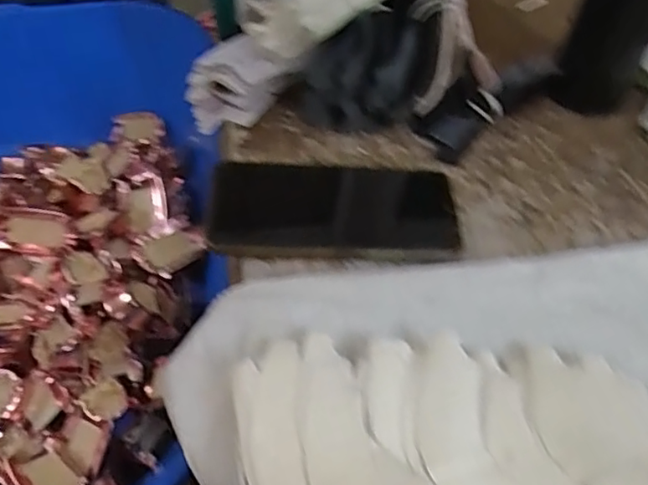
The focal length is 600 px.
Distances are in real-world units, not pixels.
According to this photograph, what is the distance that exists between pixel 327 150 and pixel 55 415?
281 millimetres

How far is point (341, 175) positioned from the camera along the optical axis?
0.414 metres

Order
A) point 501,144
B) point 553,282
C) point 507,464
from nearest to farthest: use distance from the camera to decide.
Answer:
point 507,464
point 553,282
point 501,144

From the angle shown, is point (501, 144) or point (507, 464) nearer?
point (507, 464)

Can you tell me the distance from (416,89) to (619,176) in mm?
166

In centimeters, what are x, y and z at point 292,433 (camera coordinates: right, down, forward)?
(-1.5, 9.1, 28.5)

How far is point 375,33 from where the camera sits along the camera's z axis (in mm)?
442

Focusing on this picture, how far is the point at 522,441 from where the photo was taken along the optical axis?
0.938ft

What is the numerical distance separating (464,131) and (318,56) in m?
0.126

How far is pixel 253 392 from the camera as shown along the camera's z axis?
0.306 m

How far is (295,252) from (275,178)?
0.064 metres

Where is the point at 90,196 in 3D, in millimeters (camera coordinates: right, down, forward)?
(-197, -39, 505)

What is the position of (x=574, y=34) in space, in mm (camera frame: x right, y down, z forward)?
(195, -162, 468)

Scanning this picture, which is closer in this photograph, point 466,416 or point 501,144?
point 466,416

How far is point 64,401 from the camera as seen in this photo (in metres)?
0.442

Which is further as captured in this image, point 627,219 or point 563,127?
point 563,127

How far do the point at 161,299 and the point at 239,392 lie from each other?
7.88 inches

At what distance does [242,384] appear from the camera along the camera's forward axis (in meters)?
0.312

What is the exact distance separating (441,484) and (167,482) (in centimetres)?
18.7

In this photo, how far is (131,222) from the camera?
517 mm

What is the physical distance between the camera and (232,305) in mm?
354

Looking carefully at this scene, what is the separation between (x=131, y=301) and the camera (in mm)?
457

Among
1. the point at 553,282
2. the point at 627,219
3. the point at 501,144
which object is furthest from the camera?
the point at 501,144
